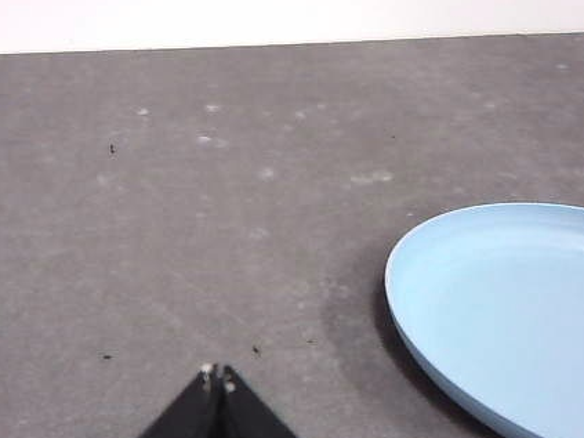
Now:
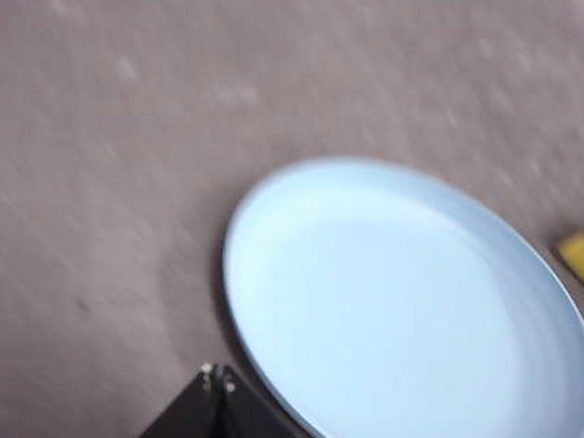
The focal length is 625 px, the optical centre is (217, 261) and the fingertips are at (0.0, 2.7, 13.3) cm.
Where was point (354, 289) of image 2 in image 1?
[533, 314]
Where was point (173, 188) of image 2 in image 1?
[324, 253]
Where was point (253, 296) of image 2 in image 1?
[423, 327]
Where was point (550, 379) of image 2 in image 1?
out of view
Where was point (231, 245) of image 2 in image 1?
[389, 284]
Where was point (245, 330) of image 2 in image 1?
[425, 354]
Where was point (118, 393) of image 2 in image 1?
[297, 417]
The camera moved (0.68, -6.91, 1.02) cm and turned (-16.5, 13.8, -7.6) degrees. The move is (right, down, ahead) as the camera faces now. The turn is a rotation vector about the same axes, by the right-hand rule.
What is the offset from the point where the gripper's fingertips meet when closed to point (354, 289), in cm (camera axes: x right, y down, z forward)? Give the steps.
Same point in image 1: (533, 314)
Lens distortion: small
Without the rotation = (533, 314) rotated by (16.5, -13.8, 7.6) degrees = (366, 164)
Disparity in y = 164 - 289 = -125 px
Pixels from centre = 164 - 261 = -97 px
Depth = (focal length × move down - pixels from centre × move ahead) / disparity = (625 × (-6.91) - (-97) × 1.02) / (-125) = (-4318.75 - (-98.94)) / (-125) = -4219.81 / (-125) = 33.8 cm
Right of the camera = (x - centre x) × depth / focal length = (354 - 217) × 33.8 / 625 = 7.4 cm
Down from the camera = (y - centre y) × depth / focal length = (289 - 261) × 33.8 / 625 = 1.5 cm
From the fingertips = (right, down, depth) - fingertips = (7.4, 1.5, 33.8) - (0.0, 2.7, 13.3) = (7.4, -1.2, 20.5) cm
Is that point where the fingertips would close? no
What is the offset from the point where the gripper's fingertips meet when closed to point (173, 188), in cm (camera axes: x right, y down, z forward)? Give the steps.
Same point in image 1: (324, 253)
Lens distortion: small
Without the rotation = (324, 253) rotated by (16.5, -13.8, 7.6) degrees = (186, 73)
Disparity in y = 73 - 188 = -115 px
Pixels from centre = 73 - 261 = -188 px
Depth = (focal length × move down - pixels from centre × move ahead) / disparity = (625 × (-6.91) - (-188) × 1.02) / (-115) = (-4318.75 - (-191.76)) / (-115) = -4126.99 / (-115) = 35.9 cm
Right of the camera = (x - centre x) × depth / focal length = (173 - 217) × 35.9 / 625 = -2.5 cm
Down from the camera = (y - centre y) × depth / focal length = (188 - 261) × 35.9 / 625 = -4.2 cm
From the fingertips = (right, down, depth) - fingertips = (-2.5, -4.2, 35.9) - (0.0, 2.7, 13.3) = (-2.5, -6.9, 22.6) cm
Is that point where the fingertips would close? no
